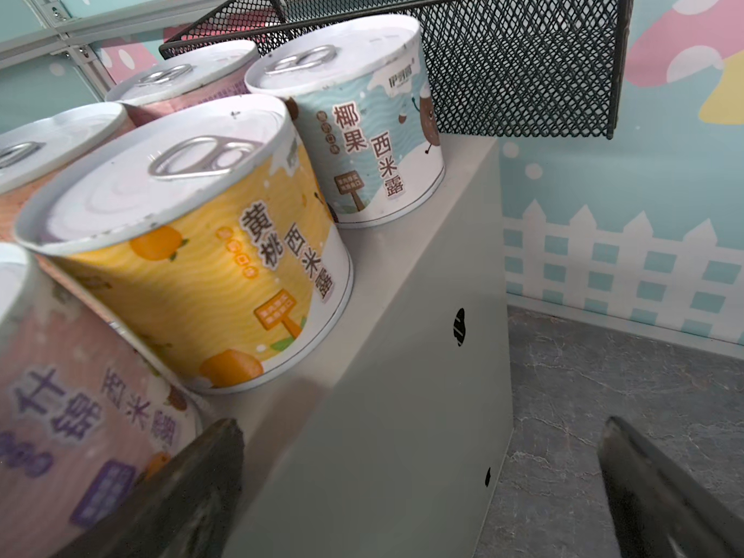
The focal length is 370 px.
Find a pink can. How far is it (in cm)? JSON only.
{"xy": [44, 417], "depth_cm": 6.9}
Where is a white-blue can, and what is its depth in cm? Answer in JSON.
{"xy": [347, 78], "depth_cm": 12.7}
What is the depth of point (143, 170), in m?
0.11
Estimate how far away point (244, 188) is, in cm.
9.1
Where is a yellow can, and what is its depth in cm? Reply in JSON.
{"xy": [185, 220], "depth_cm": 8.3}
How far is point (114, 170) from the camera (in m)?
0.11
